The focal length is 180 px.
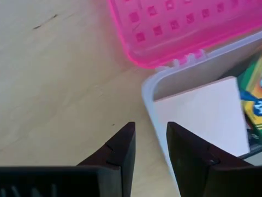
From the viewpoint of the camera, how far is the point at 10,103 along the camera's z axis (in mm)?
142

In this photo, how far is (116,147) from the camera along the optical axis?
72 mm

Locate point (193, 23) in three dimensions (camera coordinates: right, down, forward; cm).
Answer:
(5.8, -6.9, 16.2)

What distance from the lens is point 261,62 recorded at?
0.149 metres

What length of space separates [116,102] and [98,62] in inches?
1.53

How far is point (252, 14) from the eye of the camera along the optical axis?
174mm

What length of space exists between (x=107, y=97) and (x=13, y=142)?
0.285ft

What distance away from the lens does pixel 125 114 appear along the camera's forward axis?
0.166 meters

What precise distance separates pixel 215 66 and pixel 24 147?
0.602 feet

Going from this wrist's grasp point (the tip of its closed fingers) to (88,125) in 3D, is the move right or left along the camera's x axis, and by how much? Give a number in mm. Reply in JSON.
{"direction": "left", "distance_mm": 50}

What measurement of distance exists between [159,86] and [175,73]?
0.064ft

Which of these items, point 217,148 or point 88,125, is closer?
point 217,148

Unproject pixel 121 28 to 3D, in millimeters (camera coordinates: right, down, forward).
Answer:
(-8, -60, 151)

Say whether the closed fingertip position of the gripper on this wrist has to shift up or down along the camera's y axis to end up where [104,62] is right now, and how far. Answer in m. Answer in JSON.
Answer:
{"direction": "up", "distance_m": 0.052}

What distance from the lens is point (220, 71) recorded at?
161 millimetres

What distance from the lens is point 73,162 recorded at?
0.163 m

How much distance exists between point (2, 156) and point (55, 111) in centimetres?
5.7

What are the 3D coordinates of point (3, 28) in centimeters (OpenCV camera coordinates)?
(-9.5, -5.2, 13.2)

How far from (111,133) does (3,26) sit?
12.0 cm

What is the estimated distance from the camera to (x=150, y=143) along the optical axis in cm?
17.8

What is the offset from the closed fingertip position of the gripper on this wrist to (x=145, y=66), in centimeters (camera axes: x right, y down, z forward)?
(0.2, -4.9, 5.0)

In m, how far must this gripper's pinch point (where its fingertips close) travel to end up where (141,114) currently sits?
0.061

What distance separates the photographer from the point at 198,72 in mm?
160

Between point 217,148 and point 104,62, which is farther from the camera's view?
point 104,62

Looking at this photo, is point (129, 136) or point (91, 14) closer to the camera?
point (129, 136)
